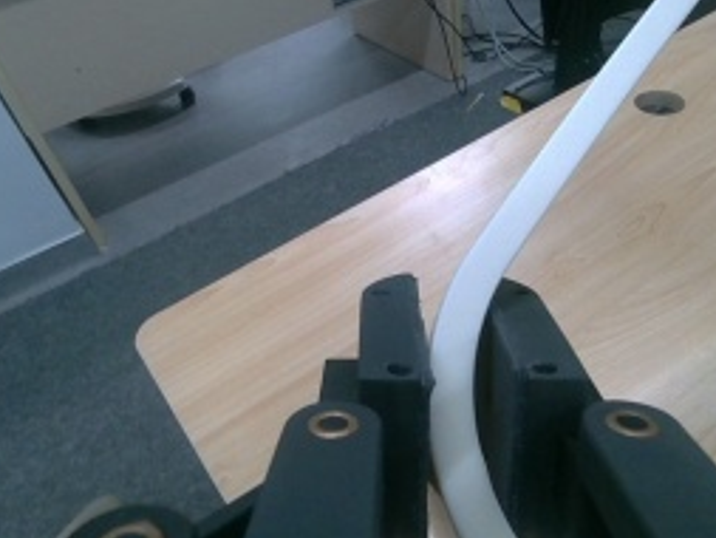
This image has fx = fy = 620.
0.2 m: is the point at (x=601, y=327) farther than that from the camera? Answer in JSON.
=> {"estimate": true}
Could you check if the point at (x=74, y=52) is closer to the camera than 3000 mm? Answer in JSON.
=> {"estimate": true}
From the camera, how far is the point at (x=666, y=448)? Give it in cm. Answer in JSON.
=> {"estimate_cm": 6.5}
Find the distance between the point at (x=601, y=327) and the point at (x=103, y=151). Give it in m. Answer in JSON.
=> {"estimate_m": 1.785}
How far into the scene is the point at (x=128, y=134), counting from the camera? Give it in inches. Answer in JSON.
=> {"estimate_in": 76.6}
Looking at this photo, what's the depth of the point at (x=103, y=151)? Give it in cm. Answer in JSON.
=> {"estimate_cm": 189.3}
